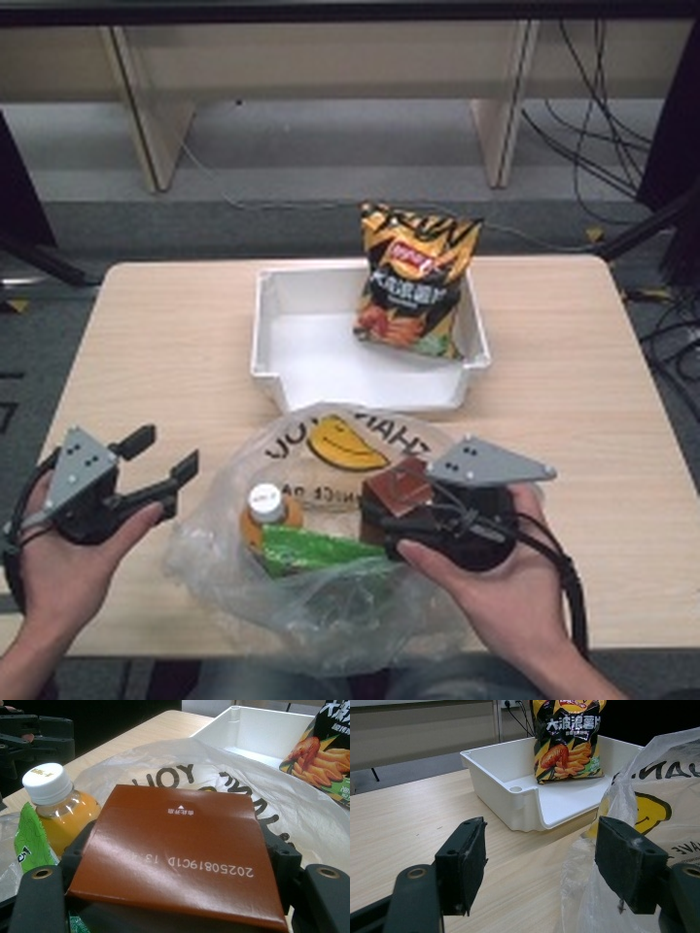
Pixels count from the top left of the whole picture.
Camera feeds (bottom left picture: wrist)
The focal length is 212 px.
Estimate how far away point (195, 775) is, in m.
0.234
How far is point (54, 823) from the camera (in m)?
0.156
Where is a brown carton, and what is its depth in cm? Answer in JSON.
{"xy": [175, 855], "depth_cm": 7.1}
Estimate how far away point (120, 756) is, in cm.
22.5
